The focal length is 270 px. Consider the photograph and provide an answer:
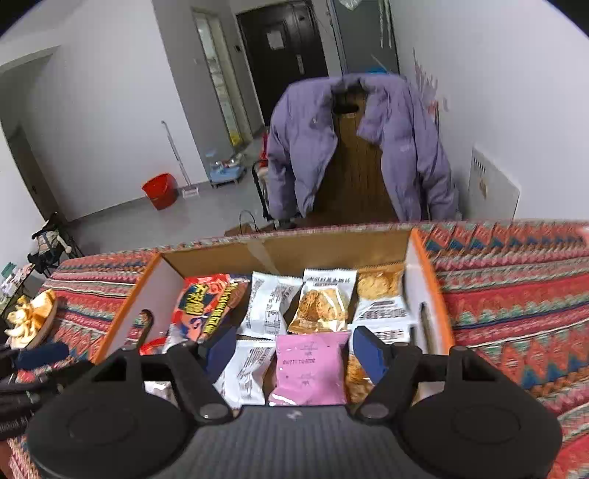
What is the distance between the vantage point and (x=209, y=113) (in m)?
2.56

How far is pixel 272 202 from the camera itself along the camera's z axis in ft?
3.92

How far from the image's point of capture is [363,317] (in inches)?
10.58

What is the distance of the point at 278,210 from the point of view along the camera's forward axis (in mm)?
1201

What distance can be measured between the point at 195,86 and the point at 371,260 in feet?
9.38

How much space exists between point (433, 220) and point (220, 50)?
359.6 cm

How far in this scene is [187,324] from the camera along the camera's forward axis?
0.932 ft

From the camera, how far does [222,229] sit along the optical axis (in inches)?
78.79

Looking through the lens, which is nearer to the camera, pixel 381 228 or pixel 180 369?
pixel 180 369

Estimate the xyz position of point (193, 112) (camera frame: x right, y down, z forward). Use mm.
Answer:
(-1004, -1506, 2251)

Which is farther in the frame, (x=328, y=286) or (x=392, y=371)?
(x=328, y=286)

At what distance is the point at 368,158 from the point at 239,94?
3364 millimetres

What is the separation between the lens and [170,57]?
5.712 ft

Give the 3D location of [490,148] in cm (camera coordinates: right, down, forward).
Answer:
(78.7, -47.5, 82.5)

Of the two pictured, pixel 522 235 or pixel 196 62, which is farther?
pixel 196 62

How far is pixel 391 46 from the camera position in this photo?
1809 mm

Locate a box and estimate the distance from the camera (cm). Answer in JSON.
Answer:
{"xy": [414, 295], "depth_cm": 25.7}

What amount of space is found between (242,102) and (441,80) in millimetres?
3073
